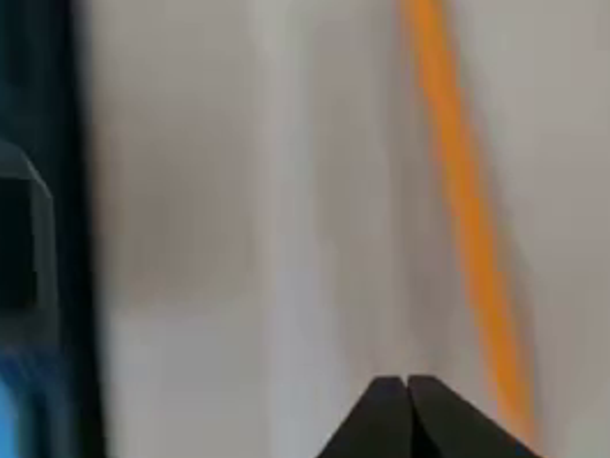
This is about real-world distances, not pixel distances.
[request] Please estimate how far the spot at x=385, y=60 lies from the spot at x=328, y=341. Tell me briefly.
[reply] Roughly 0.068 m.
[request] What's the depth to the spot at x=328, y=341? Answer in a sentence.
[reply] The camera is 0.183 m from the spot at x=328, y=341.
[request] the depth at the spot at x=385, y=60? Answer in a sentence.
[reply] I'd say 0.175 m.
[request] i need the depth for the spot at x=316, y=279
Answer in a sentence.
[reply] Its depth is about 0.184 m.
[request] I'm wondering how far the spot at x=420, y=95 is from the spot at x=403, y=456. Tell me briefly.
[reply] About 0.112 m apart.
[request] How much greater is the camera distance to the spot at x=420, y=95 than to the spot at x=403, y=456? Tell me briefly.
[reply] 0.097 m behind.
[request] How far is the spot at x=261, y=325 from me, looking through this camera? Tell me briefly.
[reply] Around 0.190 m.
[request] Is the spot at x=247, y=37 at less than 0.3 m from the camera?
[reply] yes
